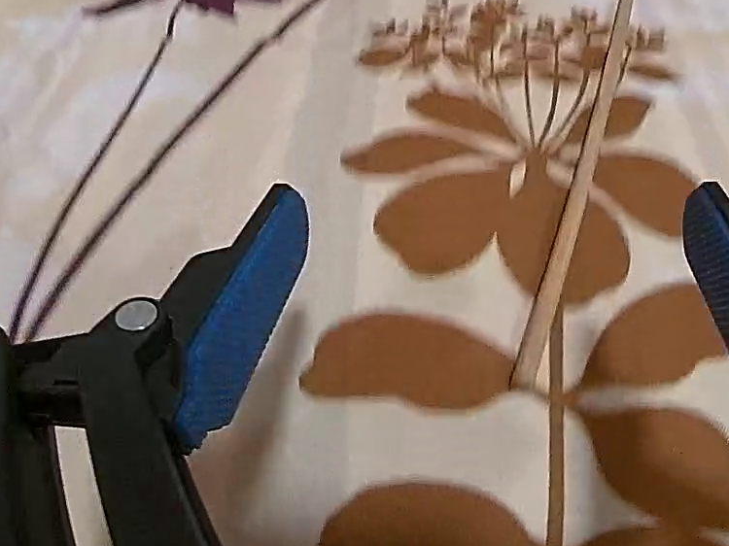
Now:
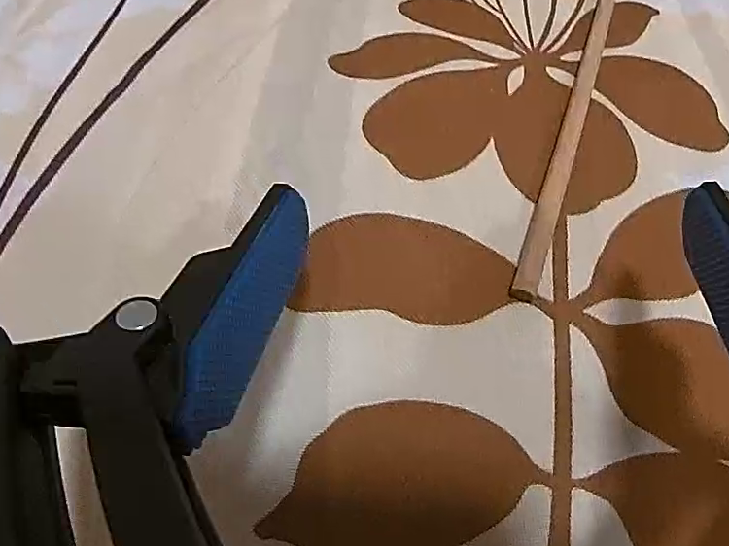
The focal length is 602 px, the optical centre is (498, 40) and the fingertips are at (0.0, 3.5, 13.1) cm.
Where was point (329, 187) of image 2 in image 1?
[343, 281]
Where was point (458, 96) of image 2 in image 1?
[463, 195]
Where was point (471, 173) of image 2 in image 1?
[475, 271]
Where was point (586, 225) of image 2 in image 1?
[581, 320]
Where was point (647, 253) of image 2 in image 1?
[637, 344]
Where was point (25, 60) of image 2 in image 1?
[48, 145]
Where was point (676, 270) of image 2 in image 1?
[662, 358]
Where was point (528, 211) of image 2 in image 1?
[528, 307]
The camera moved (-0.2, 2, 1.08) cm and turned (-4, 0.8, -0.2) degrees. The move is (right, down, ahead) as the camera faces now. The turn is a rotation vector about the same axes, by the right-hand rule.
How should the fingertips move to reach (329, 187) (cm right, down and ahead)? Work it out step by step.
In image 1: (343, 281)
Lens distortion: too large to triangulate
Estimated depth ≈ 15.5 cm
Right of the camera ≈ -4.6 cm
Down from the camera ≈ 4.0 cm
Offset = (right, down, depth) - fingertips = (-4.6, 4.0, 15.5) - (0.0, 3.5, 13.1) = (-4.6, 0.5, 2.4) cm
If I closed now, would that point be between the fingertips? no
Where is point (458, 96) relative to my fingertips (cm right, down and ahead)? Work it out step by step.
In image 1: (463, 195)
Lens distortion: small
Without the rotation = (463, 195) rotated by (4, -0.8, 0.2) degrees = (455, 151)
Parallax in y = 151 - 96 = 55 px
Pixels from centre = 151 - 40 = 111 px
Depth = (focal length × move down - pixels from centre × move ahead) / parallax = (602 × 2 - 111 × 1.08) / 55 = (1204 - 119.88) / 55 = 1084.12 / 55 = 19.7 cm
Right of the camera = (x - centre x) × depth / focal length = (458 - 498) × 19.7 / 602 = -1.3 cm
Down from the camera = (y - centre y) × depth / focal length = (96 - 40) × 19.7 / 602 = 1.8 cm
Offset = (right, down, depth) - fingertips = (-1.3, 1.8, 19.7) - (0.0, 3.5, 13.1) = (-1.3, -1.7, 6.6) cm
If I closed now, would that point be between the fingertips? no
